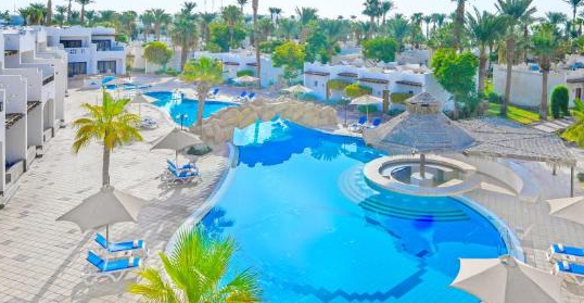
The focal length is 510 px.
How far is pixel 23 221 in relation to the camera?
61.0 feet

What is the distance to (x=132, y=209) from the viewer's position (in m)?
15.5

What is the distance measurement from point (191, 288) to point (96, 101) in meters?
40.7

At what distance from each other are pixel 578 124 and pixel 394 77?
2044 centimetres

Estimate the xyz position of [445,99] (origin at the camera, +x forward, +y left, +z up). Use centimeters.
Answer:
(3957, -1249, 423)

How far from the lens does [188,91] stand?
176 feet

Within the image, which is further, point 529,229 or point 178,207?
point 178,207

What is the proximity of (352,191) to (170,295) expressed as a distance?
15.5 meters

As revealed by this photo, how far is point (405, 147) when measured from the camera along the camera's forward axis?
21.6m

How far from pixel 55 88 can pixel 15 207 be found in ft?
49.2

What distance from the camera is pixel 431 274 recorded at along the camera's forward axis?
1497 cm

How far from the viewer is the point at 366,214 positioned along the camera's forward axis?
19793mm

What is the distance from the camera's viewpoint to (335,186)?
76.3 ft

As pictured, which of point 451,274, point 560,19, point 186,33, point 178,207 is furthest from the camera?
point 186,33

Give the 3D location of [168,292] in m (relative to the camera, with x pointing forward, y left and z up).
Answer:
(7.41, 1.65, -1.93)

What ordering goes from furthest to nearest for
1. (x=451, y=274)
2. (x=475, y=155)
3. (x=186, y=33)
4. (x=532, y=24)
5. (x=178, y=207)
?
(x=186, y=33)
(x=532, y=24)
(x=475, y=155)
(x=178, y=207)
(x=451, y=274)

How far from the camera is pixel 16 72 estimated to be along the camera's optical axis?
87.8 feet

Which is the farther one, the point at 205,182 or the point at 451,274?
the point at 205,182

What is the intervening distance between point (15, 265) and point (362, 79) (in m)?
31.8

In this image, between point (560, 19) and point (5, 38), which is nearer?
point (5, 38)

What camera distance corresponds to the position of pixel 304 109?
36976mm

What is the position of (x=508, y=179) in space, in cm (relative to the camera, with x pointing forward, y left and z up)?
(2190, -980, -128)

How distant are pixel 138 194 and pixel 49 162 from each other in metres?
7.45
